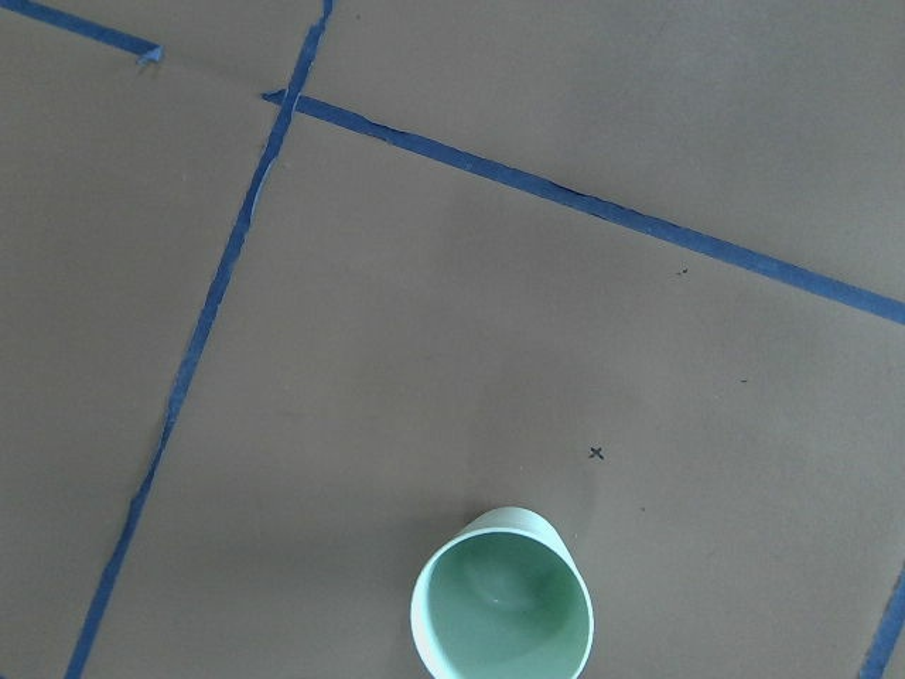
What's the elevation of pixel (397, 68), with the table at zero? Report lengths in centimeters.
Measured up from the table, pixel (397, 68) is at 0.0 centimetres.
